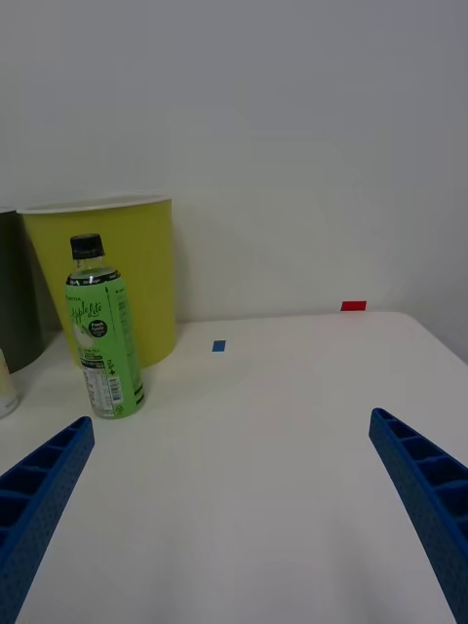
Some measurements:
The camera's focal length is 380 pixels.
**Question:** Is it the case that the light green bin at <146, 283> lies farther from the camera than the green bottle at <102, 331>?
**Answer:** Yes.

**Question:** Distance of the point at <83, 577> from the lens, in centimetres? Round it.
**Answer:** ~27 cm.

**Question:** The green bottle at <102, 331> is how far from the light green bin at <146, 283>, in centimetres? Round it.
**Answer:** ~13 cm.

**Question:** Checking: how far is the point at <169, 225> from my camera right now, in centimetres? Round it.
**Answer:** ~53 cm.

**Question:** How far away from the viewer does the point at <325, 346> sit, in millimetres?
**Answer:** ~581 mm.

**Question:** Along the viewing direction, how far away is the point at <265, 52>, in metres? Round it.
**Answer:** ~0.53 m.

